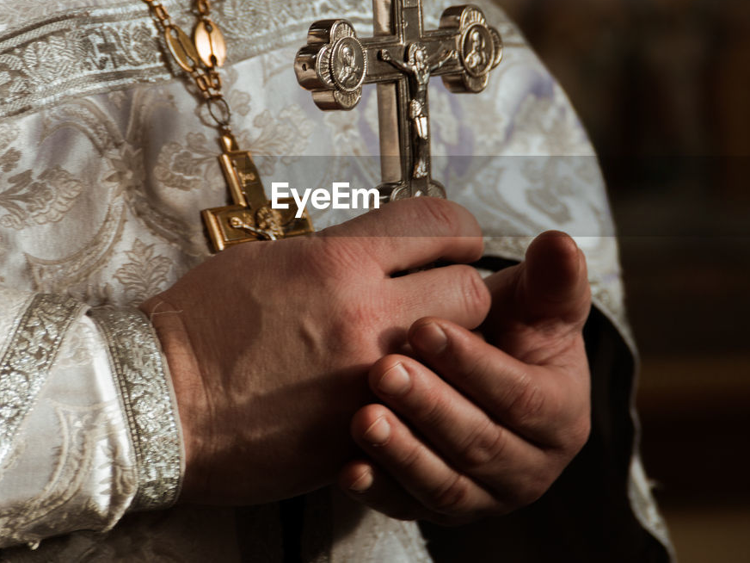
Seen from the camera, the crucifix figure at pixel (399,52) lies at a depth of 75.3 centimeters.
